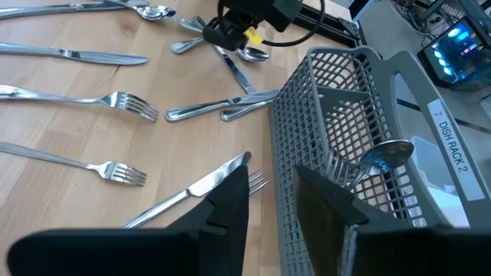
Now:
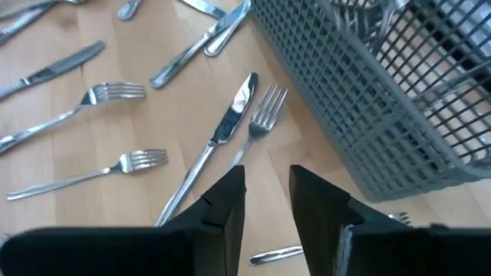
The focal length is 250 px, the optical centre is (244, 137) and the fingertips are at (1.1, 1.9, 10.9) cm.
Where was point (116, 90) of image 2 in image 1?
[136, 105]
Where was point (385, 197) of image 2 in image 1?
out of view
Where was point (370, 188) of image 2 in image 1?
out of view
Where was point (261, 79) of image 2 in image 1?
[253, 159]
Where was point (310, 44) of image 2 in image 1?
[300, 149]
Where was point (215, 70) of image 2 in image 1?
[222, 132]
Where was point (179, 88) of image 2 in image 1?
[185, 130]
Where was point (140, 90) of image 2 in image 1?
[154, 114]
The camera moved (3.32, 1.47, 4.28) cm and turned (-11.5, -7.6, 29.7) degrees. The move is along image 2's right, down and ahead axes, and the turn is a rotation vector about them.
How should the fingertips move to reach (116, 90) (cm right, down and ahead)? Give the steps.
In image 1: (136, 105)
Lens distortion: small
Without the rotation = (136, 105) rotated by (11.5, 7.6, -29.7) degrees = (156, 106)
Shift in x = 156 - 116 = 40 px
Pixels from centre = 156 - 244 = -88 px
Depth = (focal length * move right - pixels from centre * move ahead) / shift = (250 * 3.32 - (-88) * 4.28) / 40 = (830 - (-376.64)) / 40 = 1206.64 / 40 = 30.2 cm
Right of the camera = (x - centre x) * depth / focal length = (116 - 244) * 30.2 / 250 = -15.5 cm
Down from the camera = (y - centre y) * depth / focal length = (90 - 137) * 30.2 / 250 = -5.7 cm
From the fingertips = (right, down, depth) - fingertips = (-15.5, -5.7, 30.2) - (1.1, 1.9, 10.9) = (-16.6, -7.6, 19.3) cm
Is that point where the fingertips would close? no
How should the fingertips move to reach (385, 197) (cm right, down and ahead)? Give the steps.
In image 1: out of view, so can't triangulate
Depth ≈ 23.7 cm
Right of the camera = (x - centre x) * depth / focal length = (385 - 244) * 23.7 / 250 = 13.4 cm
Down from the camera = (y - centre y) * depth / focal length = (197 - 137) * 23.7 / 250 = 5.7 cm
From the fingertips = (right, down, depth) - fingertips = (13.4, 5.7, 23.7) - (1.1, 1.9, 10.9) = (12.3, 3.8, 12.8) cm
Is that point where the fingertips would close? no
